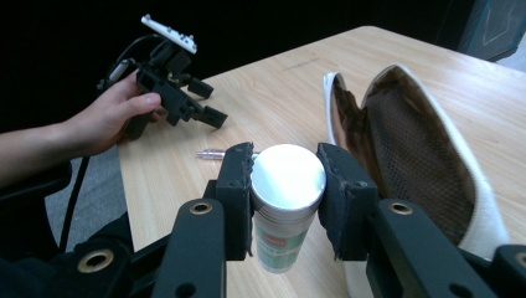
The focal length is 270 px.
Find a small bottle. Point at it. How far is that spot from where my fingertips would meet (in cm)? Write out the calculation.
Where the fingertips would meet: at (283, 164), depth ≈ 11.2 cm
Small bottle: at (287, 205), depth ≈ 8.3 cm
Forward = object depth − fingertip depth = 8.3 − 11.2 = -2.9 cm
Right of the fingertips ≈ -0.1 cm
Down from the fingertips ≈ 1.1 cm
Total distance = √(forward² + right² + down²) = √((-2.9)² + (-0.1)² + 1.1²) = 3.1 cm
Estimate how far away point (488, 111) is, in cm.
35.8
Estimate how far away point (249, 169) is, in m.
0.09
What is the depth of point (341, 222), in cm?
7.7
